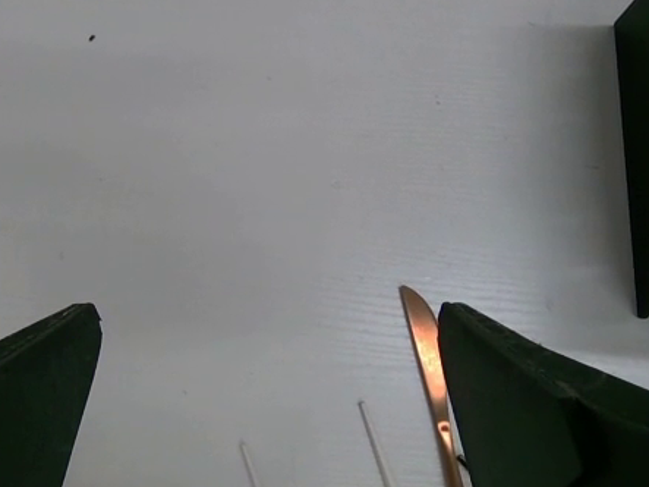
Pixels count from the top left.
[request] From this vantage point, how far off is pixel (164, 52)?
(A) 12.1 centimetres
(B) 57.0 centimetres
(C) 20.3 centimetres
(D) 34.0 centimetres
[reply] D
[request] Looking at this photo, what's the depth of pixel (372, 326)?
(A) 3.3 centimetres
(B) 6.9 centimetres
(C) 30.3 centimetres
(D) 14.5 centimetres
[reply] C
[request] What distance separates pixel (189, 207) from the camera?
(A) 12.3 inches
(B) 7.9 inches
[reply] A
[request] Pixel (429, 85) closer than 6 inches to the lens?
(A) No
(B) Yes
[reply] A
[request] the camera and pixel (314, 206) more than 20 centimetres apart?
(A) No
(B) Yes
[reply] B
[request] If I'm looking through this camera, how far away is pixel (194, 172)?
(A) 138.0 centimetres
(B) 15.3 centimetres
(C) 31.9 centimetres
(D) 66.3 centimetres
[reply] C
